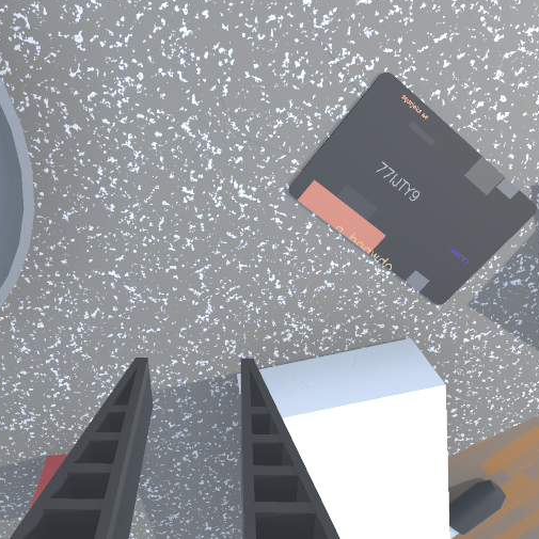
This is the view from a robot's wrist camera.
- pixel (x=281, y=37) offset from fingertips (meters; positive means left and down and forward): -0.025, -0.076, 0.081
- planar end effector move to the card (meters; use signs: + is left and down): -0.077, -0.022
- closest to claw, the plug or pixel (x=255, y=14): pixel (x=255, y=14)
- the box located at (x=370, y=438) horizontal offset from tool tip (meters; count left as positive): -0.064
- forward reach from the gripper tips to the card (meters): 0.079
- gripper lateral delta to pixel (x=434, y=272) (meters; count left as positive): -0.092
